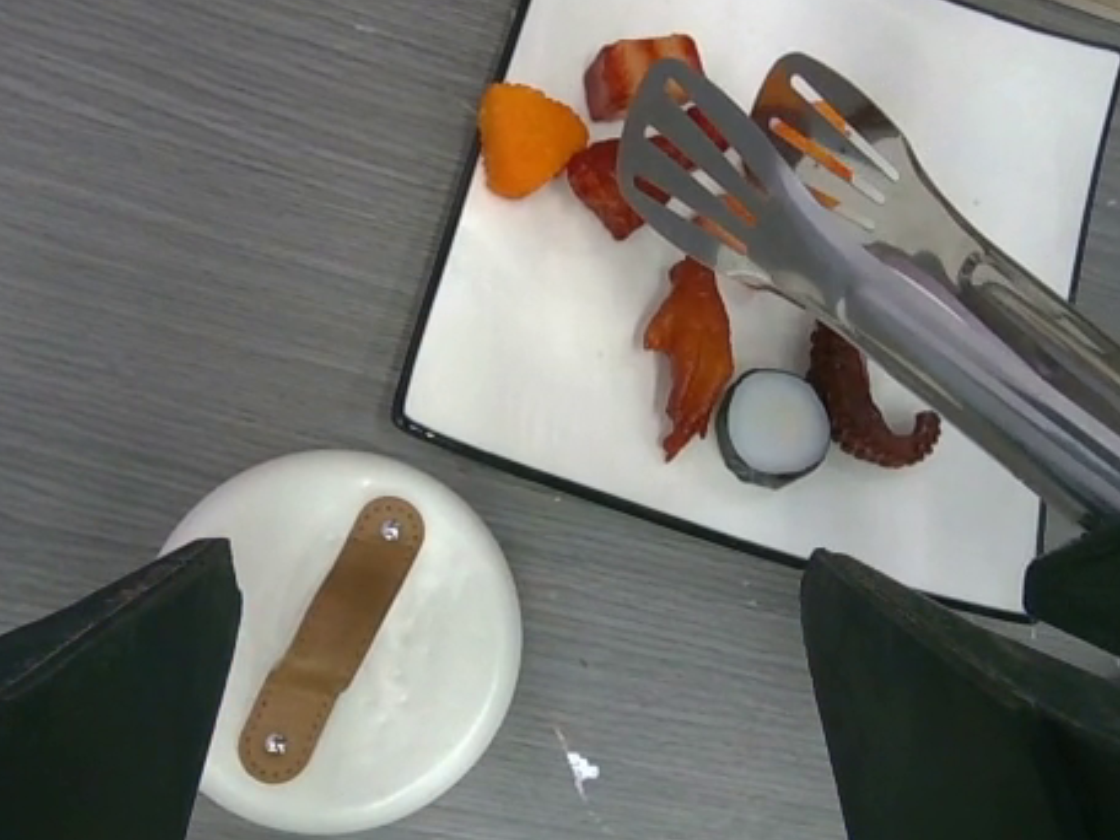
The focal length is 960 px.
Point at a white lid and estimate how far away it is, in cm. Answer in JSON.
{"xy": [423, 708], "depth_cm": 26.4}
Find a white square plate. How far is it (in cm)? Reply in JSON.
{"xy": [534, 377], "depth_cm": 29.2}
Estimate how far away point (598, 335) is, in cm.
30.1
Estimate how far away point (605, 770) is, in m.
0.295
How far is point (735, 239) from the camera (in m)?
0.239
